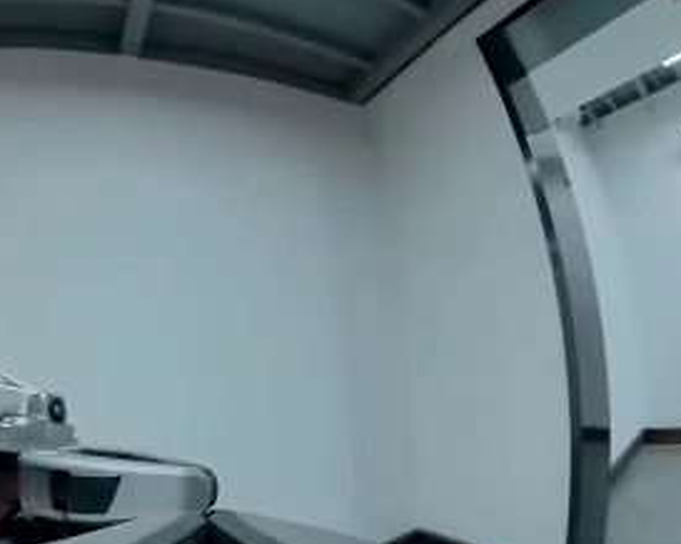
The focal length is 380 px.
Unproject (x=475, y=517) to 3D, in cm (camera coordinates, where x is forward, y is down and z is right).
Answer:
(171.7, 118.3, 75.0)

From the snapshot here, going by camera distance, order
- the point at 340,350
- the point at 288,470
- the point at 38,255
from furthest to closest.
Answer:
the point at 340,350 → the point at 288,470 → the point at 38,255

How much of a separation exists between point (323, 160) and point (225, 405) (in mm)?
1482

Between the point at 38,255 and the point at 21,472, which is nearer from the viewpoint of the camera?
the point at 21,472

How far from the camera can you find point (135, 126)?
62.23 inches

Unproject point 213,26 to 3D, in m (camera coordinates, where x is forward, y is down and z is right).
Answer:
(1.833, -1.363, -0.597)

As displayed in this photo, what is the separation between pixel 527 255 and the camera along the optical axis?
1.73 metres

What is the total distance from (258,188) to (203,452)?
1303 mm

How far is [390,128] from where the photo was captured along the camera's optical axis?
2411 millimetres

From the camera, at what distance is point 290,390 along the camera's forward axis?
169.1 centimetres

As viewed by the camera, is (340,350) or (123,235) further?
(340,350)

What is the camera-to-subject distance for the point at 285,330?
1.76 metres

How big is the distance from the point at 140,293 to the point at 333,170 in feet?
4.40

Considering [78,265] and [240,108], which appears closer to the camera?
[78,265]

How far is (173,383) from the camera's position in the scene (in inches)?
53.69

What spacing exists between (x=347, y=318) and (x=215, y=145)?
111.7 cm

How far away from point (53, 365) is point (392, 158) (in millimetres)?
2156

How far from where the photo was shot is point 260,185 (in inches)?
75.31

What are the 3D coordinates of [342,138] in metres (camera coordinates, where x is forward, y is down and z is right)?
(2.402, -0.834, 0.038)

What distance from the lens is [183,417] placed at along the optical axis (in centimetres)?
134.8

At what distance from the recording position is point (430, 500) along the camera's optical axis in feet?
6.33

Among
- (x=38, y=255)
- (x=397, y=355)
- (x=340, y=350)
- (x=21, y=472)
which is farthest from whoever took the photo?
(x=397, y=355)

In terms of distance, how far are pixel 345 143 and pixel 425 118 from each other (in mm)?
499
